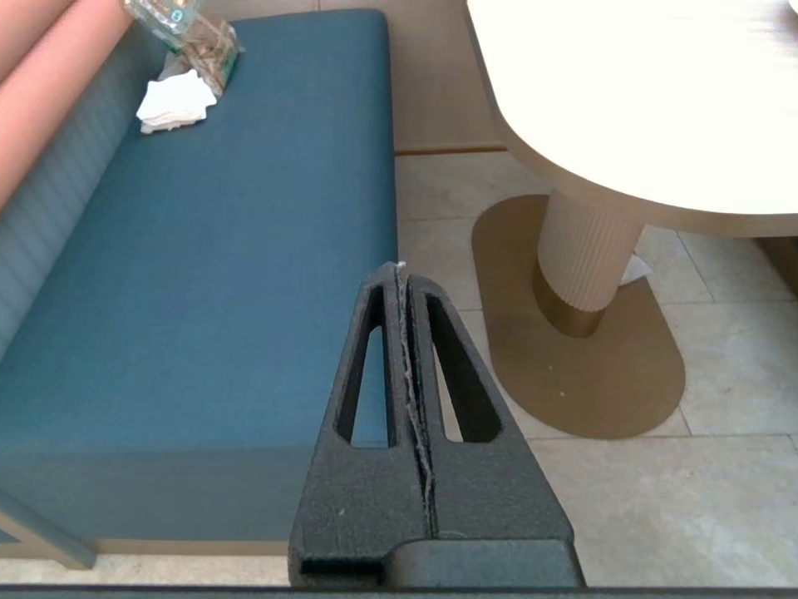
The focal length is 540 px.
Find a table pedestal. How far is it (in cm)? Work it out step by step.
Position in the image: (585, 354)
Edges: (488, 332), (656, 302)
Span in the image = √((656 - 488)² + (332 - 302)²) = 171 px
Real span ≈ 39.8 cm
Distance from the camera = focal length × real span / span in the image = 540 × 39.8 / 171 = 125.7 cm
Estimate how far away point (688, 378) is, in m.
1.110
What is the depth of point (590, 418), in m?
1.065
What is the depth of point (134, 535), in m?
0.837
